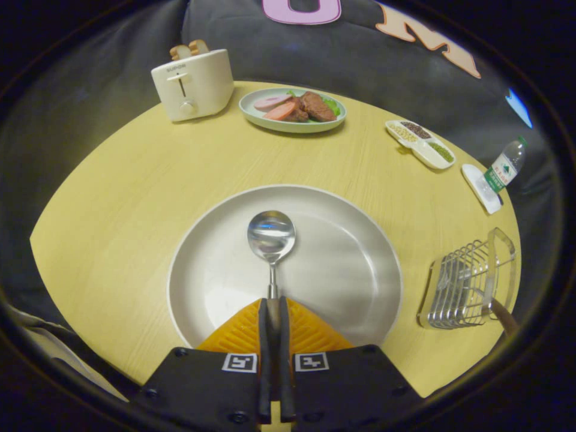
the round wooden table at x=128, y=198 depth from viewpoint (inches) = 8.9
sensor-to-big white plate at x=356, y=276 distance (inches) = 7.1
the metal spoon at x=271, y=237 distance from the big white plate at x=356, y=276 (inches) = 3.8
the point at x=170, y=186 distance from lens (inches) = 9.5
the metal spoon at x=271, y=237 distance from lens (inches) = 7.3
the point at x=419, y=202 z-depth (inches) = 9.9
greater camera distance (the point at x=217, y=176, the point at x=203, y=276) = point at x=217, y=176
